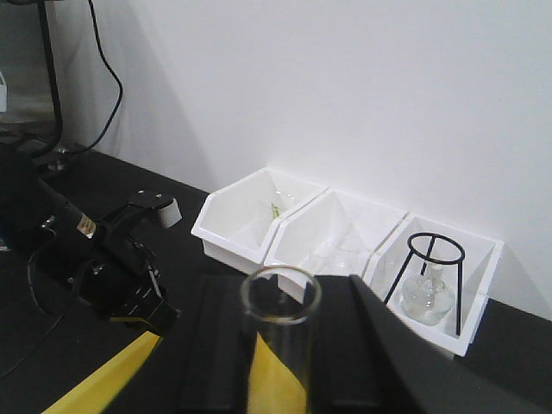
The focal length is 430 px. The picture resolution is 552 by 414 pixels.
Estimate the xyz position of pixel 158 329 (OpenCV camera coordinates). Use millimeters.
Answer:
(-122, 139, 445)

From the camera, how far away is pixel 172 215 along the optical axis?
0.440 meters

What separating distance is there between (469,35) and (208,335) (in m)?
0.665

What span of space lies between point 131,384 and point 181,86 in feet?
3.139

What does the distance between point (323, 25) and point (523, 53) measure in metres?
0.313

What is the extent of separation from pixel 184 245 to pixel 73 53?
66.9 centimetres

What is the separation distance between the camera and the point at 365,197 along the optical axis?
2.665ft

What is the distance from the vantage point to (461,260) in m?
0.613

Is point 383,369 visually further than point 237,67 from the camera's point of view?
No

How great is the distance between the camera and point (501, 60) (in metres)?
0.616

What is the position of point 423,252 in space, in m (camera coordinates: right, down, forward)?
(0.231, 0.090, 0.668)

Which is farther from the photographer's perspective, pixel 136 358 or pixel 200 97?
pixel 200 97

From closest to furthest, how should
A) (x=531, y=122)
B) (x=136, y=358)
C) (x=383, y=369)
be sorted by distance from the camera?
(x=383, y=369) < (x=136, y=358) < (x=531, y=122)

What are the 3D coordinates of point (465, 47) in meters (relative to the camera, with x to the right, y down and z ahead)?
(0.280, -0.218, 0.636)

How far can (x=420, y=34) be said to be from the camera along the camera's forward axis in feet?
2.175

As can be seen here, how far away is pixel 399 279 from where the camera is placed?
645mm

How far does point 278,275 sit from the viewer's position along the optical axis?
11.2cm

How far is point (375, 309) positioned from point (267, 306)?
0.027 meters

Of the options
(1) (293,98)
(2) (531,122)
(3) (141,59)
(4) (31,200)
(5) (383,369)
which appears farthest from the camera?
(3) (141,59)

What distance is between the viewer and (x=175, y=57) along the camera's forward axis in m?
0.952

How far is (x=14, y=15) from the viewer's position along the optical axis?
901 mm

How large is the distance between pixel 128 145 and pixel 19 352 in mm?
671

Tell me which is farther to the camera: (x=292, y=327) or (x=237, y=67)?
(x=237, y=67)
